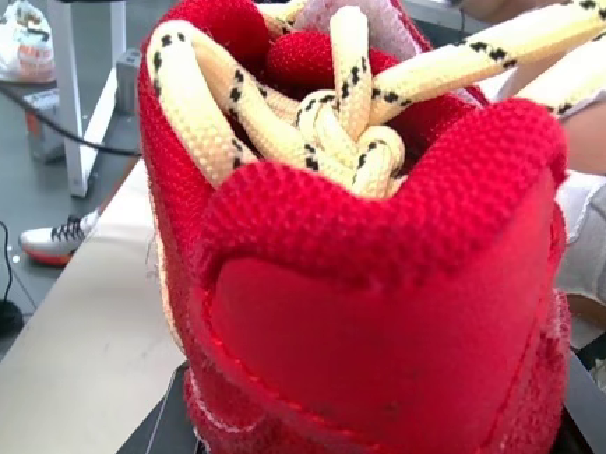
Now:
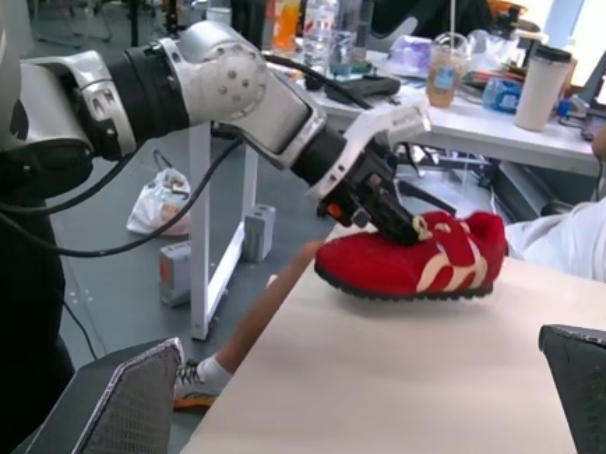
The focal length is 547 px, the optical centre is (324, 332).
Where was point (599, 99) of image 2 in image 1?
out of view
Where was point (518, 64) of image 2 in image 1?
out of view
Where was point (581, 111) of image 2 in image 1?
out of view
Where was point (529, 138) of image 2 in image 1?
out of view
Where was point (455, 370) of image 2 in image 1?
hidden
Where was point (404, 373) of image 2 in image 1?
hidden
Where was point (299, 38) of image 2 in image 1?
out of view
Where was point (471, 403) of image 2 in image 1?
hidden
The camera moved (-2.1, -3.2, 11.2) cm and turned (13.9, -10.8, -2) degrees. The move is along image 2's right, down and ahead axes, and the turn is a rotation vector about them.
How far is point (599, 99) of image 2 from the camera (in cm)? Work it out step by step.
In image 1: out of view, so can't triangulate
Depth ≈ 128.8 cm
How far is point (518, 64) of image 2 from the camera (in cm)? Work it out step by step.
In image 1: out of view, so can't triangulate
Depth ≈ 132.8 cm
